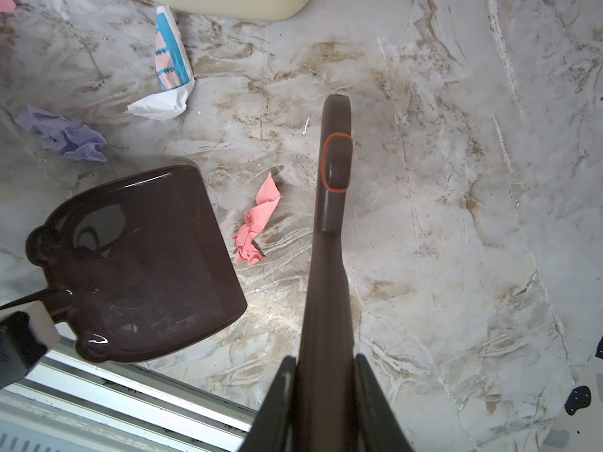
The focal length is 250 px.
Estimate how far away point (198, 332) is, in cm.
25.5
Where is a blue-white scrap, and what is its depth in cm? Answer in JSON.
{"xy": [171, 58], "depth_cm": 24.1}
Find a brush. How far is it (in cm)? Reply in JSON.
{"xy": [332, 184], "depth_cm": 14.4}
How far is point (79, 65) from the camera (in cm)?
24.7
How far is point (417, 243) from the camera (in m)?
0.308
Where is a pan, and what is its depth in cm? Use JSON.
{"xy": [137, 267], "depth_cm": 23.5}
